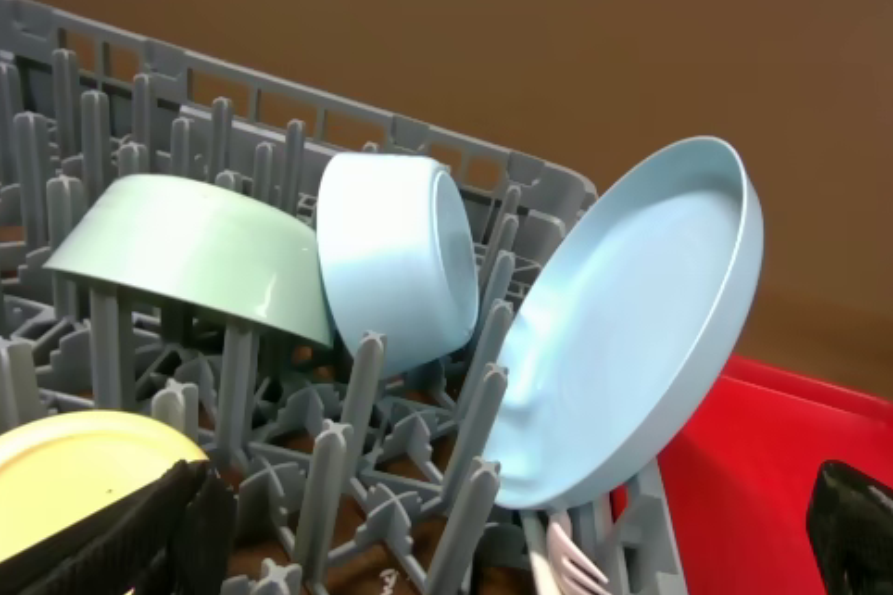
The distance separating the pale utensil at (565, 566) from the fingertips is 0.12 meters.
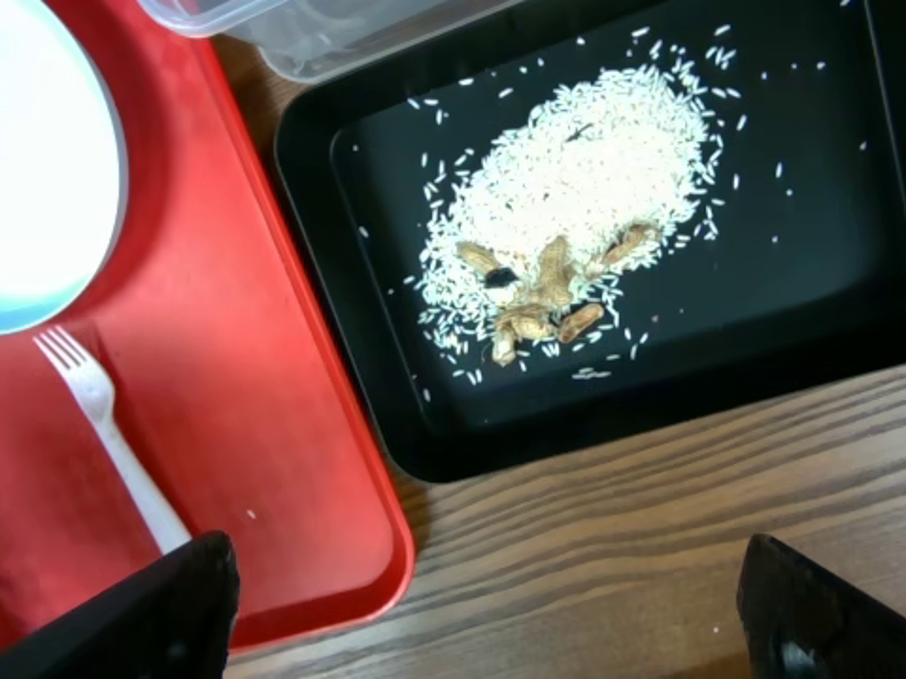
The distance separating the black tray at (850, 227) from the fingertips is 0.26 meters.
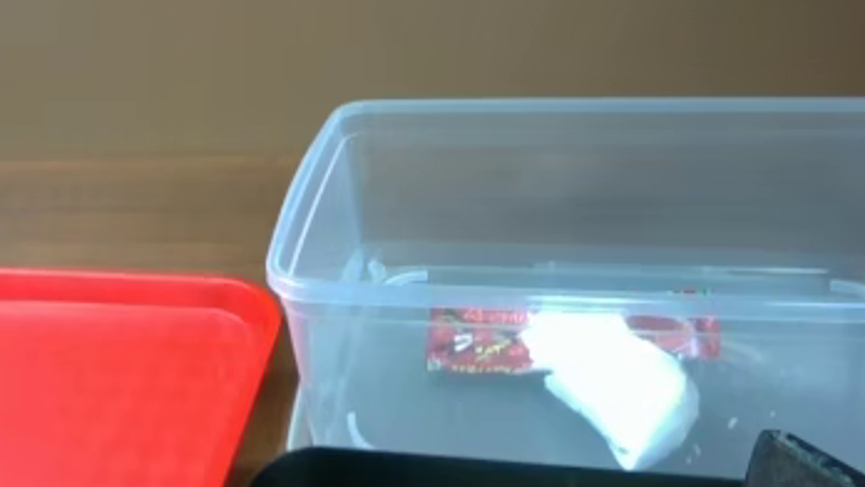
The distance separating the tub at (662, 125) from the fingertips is 0.36 meters.
